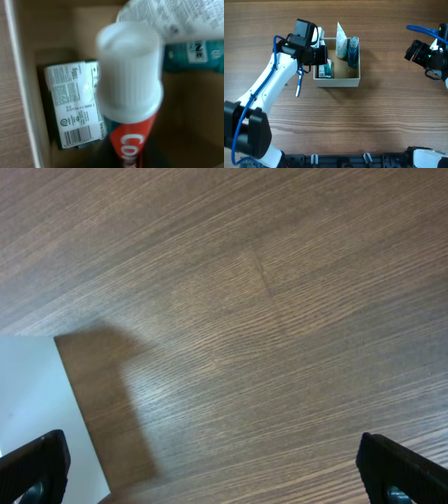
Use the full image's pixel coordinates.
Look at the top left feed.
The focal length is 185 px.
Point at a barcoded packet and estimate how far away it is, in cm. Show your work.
Pixel: (73, 105)
Edge pixels: (70, 62), (80, 147)
Size in the image = sqrt((80 - 70)**2 + (147 - 62)**2) = 86 px
True size ~ 8.8 cm
Distance = focal length * true size / size in the image = 185 * 8.8 / 86 = 18.9 cm
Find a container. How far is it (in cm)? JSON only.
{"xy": [28, 82], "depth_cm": 11.1}
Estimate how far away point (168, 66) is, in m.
0.23
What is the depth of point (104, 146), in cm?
7.5
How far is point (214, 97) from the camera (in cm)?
20.9
